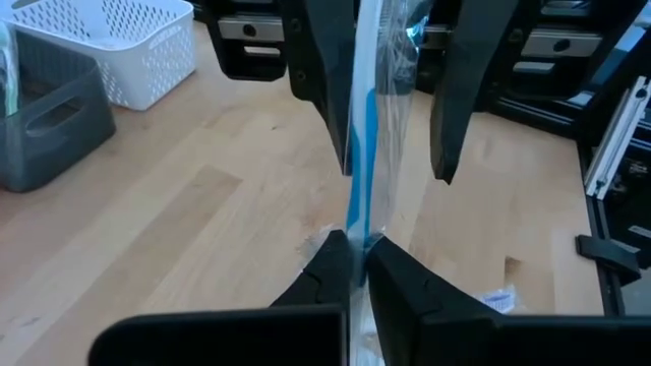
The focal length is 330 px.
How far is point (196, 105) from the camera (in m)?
0.430
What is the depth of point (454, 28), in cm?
12.1
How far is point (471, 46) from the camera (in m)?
0.118
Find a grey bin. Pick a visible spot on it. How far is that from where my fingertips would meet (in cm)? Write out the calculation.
Where the fingertips would meet: pixel (358, 244), depth ≈ 11.0 cm
Grey bin: pixel (62, 125), depth ≈ 31.1 cm
Forward = object depth − fingertip depth = 31.1 − 11.0 = 20.1 cm
Right of the fingertips ≈ -26.3 cm
Down from the fingertips ≈ -7.7 cm
Total distance = √(forward² + right² + down²) = √(20.1² + (-26.3)² + (-7.7)²) = 34.0 cm
